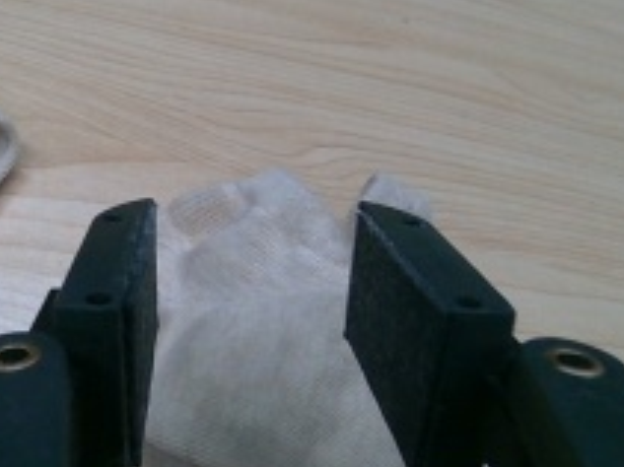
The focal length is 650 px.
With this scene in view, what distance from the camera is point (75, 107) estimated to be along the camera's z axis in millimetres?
211

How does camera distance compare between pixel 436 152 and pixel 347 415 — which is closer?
pixel 347 415

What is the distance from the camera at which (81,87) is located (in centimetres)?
21.8

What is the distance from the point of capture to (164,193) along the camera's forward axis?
0.636ft

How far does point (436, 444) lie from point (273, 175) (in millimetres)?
134

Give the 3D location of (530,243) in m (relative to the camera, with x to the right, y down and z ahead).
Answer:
(0.066, 0.003, 0.212)

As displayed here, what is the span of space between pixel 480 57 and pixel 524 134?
4.7cm

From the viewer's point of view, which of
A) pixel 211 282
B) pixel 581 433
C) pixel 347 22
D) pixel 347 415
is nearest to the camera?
pixel 581 433

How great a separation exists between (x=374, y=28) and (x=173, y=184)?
4.98 inches

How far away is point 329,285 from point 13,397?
0.411 ft

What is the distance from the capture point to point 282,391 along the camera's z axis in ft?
0.49

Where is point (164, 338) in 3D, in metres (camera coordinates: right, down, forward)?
(-0.038, 0.027, 0.159)

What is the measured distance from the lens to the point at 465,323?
2.97 inches

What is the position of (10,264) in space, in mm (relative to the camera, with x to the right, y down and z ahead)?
(-83, 9, 166)

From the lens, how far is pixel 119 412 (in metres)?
0.07

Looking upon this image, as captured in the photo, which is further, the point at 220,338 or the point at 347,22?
the point at 347,22

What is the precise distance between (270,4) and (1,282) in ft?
0.56

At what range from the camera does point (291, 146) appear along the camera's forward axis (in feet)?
0.72

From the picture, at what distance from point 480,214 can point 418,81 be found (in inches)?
2.67

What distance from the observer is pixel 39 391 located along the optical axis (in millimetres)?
60

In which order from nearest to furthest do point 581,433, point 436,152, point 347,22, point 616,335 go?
1. point 581,433
2. point 616,335
3. point 436,152
4. point 347,22

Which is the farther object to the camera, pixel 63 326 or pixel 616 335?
pixel 616 335

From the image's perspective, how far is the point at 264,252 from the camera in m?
0.18
